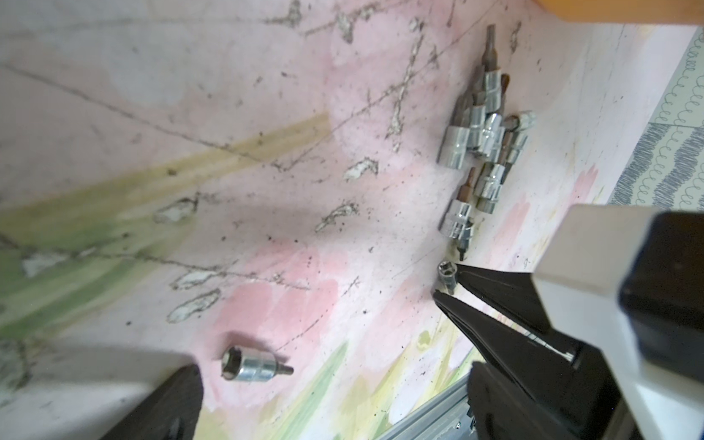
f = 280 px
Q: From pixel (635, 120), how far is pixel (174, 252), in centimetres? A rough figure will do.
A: About 62 cm.
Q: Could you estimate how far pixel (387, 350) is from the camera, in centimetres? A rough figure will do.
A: Its depth is about 18 cm.
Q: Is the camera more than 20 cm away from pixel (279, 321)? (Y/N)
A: N.
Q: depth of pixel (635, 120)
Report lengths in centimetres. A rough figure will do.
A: Estimated at 45 cm.
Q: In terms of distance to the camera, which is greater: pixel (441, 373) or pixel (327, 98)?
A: Pixel (441, 373) is further away.
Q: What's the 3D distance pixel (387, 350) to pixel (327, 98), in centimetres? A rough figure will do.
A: 15 cm
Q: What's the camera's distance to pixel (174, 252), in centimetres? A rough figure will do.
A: Somewhere near 8 cm.
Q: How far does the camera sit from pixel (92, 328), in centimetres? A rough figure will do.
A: Around 7 cm.
